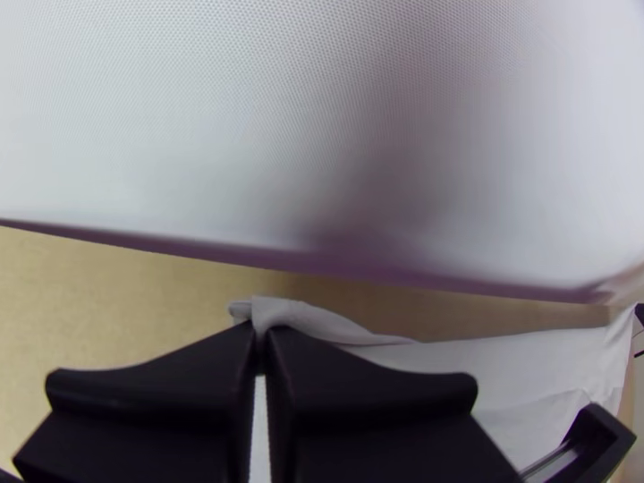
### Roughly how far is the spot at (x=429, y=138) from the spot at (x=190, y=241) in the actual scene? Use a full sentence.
The spot at (x=429, y=138) and the spot at (x=190, y=241) are 14.6 centimeters apart.

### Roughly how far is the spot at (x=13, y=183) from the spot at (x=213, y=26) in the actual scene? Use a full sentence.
The spot at (x=13, y=183) and the spot at (x=213, y=26) are 14.9 centimeters apart.

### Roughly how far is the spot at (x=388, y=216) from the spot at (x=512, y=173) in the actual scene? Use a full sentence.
The spot at (x=388, y=216) and the spot at (x=512, y=173) are 7.6 centimeters apart.

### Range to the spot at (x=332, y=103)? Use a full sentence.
The estimated depth of the spot at (x=332, y=103) from the camera is 10.6 centimeters.

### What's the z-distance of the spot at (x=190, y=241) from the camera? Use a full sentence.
From the lens, the spot at (x=190, y=241) is about 17.8 centimeters away.

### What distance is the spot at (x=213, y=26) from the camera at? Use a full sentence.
By my estimate, the spot at (x=213, y=26) is 7.5 centimeters from the camera.

